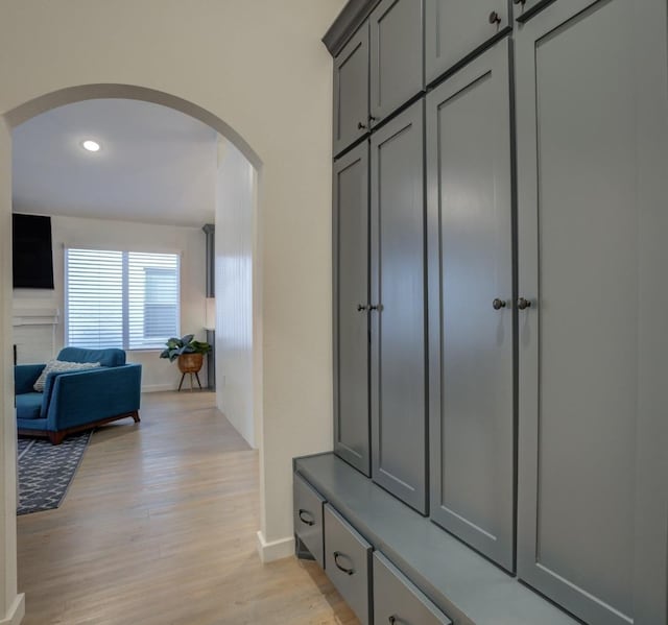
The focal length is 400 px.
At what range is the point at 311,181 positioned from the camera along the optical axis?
216 centimetres

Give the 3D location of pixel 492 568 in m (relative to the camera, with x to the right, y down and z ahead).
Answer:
(0.48, 0.78, 1.20)

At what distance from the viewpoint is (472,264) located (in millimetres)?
1309

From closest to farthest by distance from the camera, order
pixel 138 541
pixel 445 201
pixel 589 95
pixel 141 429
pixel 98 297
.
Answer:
pixel 589 95, pixel 445 201, pixel 138 541, pixel 141 429, pixel 98 297

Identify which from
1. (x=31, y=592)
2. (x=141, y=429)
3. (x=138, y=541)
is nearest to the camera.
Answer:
(x=31, y=592)

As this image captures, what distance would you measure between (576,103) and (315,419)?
1769mm

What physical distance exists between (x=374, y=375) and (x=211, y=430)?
318cm

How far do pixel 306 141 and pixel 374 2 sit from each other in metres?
0.68

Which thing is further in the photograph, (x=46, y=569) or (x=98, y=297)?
(x=98, y=297)

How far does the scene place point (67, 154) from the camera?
4672 mm

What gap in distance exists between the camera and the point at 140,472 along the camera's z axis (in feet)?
10.8

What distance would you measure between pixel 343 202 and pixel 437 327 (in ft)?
3.16

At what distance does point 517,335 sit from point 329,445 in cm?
137

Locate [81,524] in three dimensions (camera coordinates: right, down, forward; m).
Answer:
(-1.56, 1.31, 2.46)

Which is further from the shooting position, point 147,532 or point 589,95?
point 147,532

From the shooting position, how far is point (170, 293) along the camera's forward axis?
6895mm

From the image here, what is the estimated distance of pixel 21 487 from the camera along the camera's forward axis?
9.78 feet

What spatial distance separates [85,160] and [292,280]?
4.24 m

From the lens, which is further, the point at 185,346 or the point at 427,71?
the point at 185,346

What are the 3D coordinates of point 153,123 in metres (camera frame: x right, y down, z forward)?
(-1.83, -1.92, 4.03)

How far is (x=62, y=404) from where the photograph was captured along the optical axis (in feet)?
12.8

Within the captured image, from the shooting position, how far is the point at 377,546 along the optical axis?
140 cm

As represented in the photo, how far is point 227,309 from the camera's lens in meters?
4.94
